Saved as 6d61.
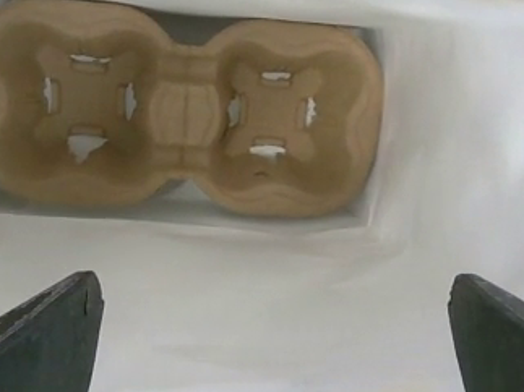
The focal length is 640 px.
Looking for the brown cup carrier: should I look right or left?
Left.
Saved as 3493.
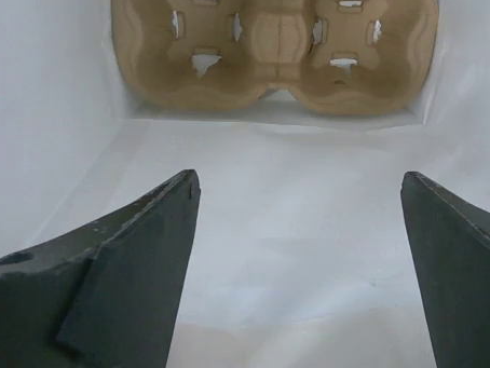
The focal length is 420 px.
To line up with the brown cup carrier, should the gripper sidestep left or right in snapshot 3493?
Right.
